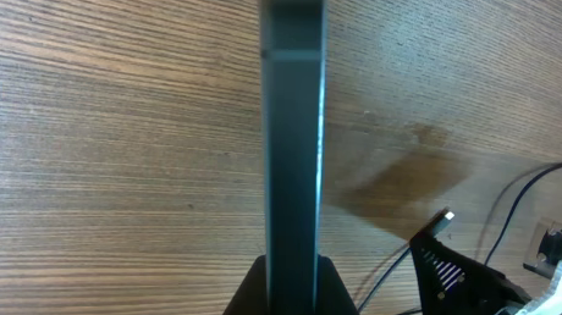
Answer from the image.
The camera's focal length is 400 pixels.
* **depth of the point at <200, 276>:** 29.9 centimetres
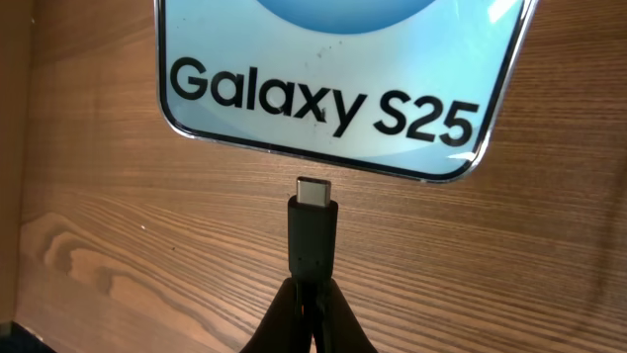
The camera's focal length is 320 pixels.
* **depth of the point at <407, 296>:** 26.5 centimetres
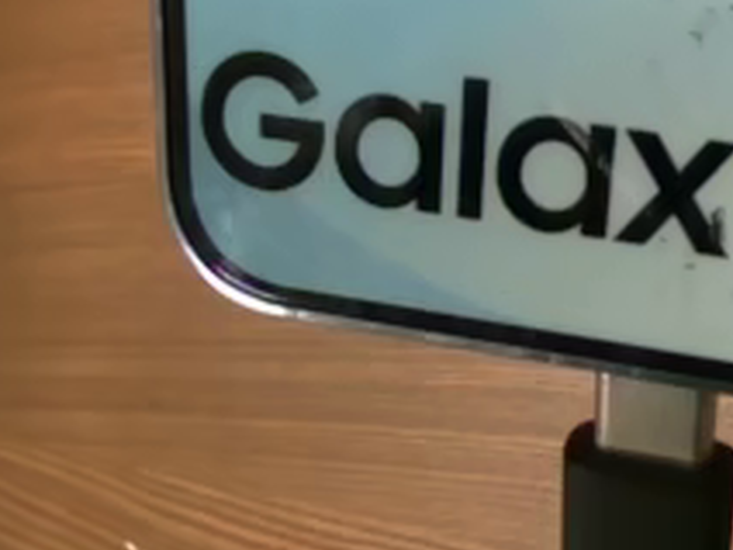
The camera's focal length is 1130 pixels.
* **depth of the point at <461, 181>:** 7.0 centimetres
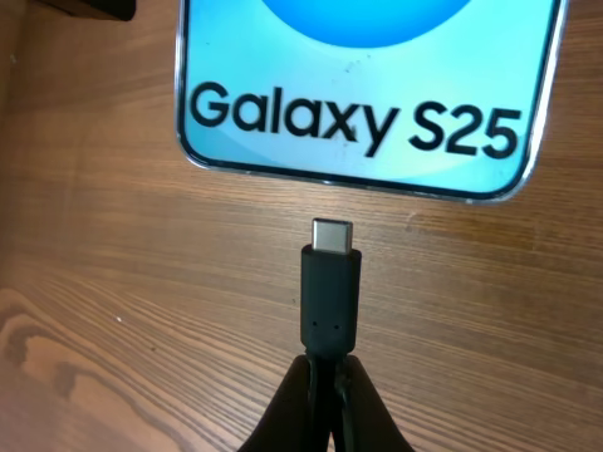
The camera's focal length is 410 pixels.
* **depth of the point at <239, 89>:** 8.1 centimetres
